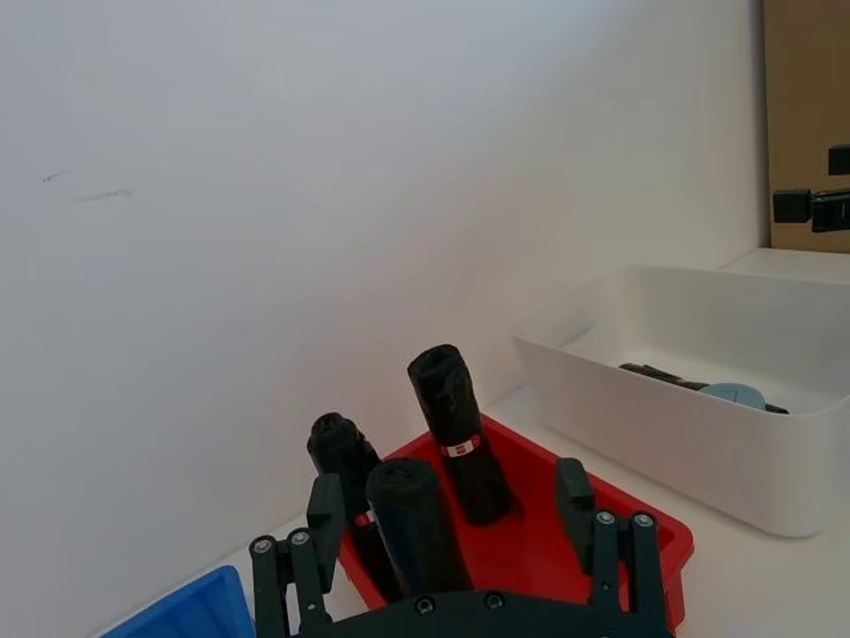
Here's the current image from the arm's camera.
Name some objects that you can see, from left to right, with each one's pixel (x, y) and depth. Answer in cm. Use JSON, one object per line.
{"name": "black elongated object", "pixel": [335, 445], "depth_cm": 35.2}
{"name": "black elongated object", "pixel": [407, 499], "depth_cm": 27.0}
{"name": "black elongated object", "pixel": [440, 376], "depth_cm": 39.2}
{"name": "red plastic bin", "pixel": [529, 550], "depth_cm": 41.7}
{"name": "white plastic bin", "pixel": [786, 339], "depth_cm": 48.6}
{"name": "brown cardboard box", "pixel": [806, 41], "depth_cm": 70.3}

